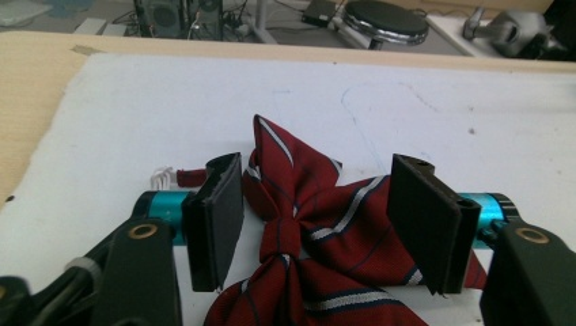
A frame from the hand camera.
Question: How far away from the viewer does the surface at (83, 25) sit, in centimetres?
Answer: ~151.8 centimetres.

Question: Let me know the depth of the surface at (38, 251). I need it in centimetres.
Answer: ~11.7 centimetres.

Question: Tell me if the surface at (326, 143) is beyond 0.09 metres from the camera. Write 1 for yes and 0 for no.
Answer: 1

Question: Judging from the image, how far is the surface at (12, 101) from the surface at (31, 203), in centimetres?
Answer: ~11.3 centimetres.

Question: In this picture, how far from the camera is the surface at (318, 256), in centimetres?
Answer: ~12.2 centimetres.

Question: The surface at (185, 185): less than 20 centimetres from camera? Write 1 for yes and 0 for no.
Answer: 1

